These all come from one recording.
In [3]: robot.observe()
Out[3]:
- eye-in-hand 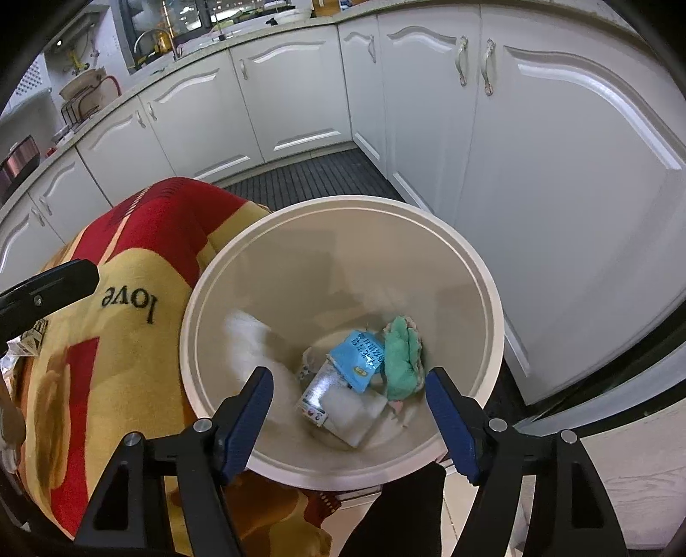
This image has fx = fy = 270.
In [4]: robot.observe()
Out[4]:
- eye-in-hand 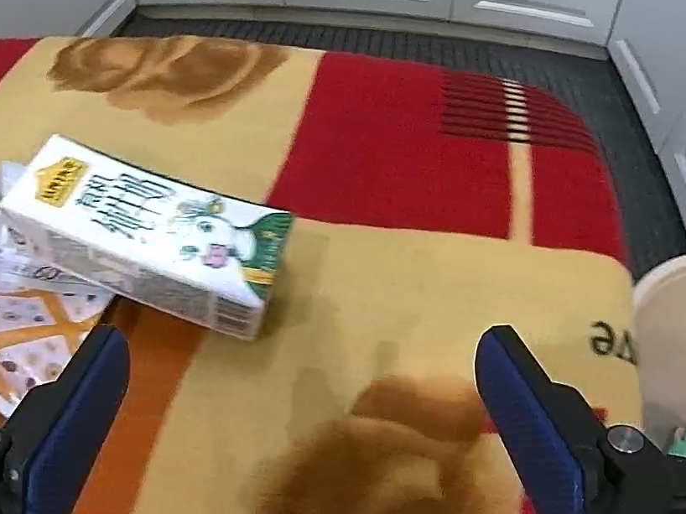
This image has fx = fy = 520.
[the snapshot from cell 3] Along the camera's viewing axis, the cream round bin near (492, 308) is 17.6 centimeters out.
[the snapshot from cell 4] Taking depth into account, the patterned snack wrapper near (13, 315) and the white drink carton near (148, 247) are 6.7 centimeters apart.
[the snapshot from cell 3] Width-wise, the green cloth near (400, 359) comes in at 5.3 centimeters.
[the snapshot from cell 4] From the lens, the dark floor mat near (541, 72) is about 121.9 centimeters away.
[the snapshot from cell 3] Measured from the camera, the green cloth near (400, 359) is 35.2 centimeters away.
